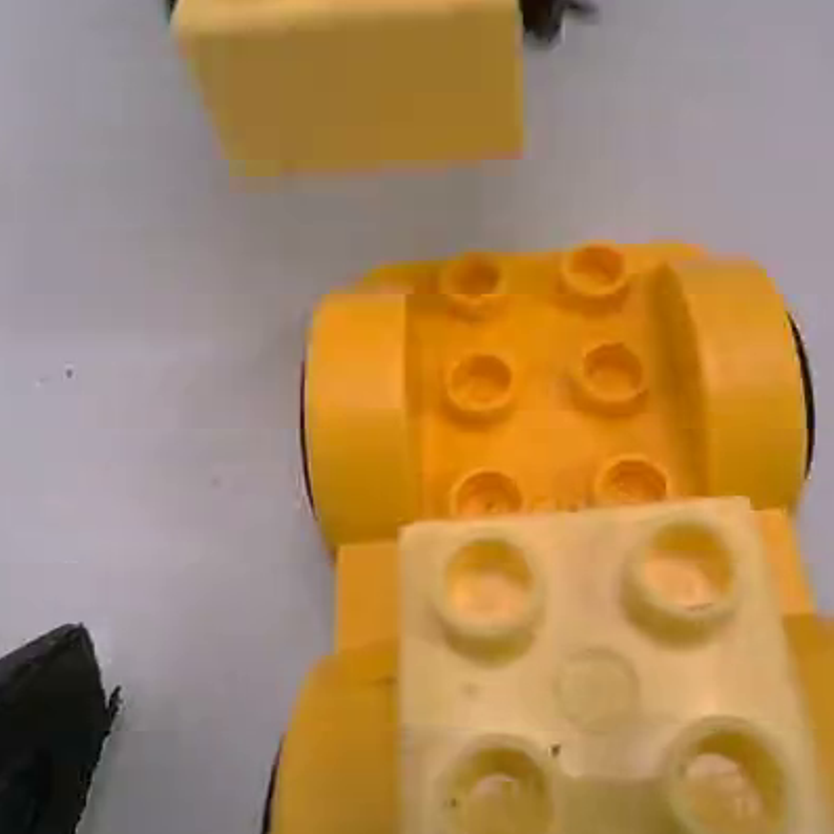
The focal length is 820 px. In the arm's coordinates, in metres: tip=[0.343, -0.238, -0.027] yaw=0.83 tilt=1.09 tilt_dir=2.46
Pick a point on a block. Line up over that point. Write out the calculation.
Block: at (599, 698)
Where the gripper would land: (503, 666)
Gap right in the image ≈ 0.011 m
Gap up in the image ≈ -0.010 m
Image right, in the arm's axes = (cos(yaw), sin(yaw)) = (cos(0.83), sin(0.83)) = (0.675, 0.738)
Image up, in the arm's axes = (-sin(yaw), cos(yaw)) = (-0.738, 0.675)
Move = gap right · image right + gap up · image up = 0.011 · (0.675, 0.738) + (-0.010) · (-0.738, 0.675) = (0.015, 0.001) m
New position = tip + move = (0.343, -0.238) + (0.015, 0.001) = (0.358, -0.237) m
Distance to move = √(0.015² + 0.001²) = 0.015 m
Lined up to begin with (within 0.02 m)? 0.015 < 0.02, so yes
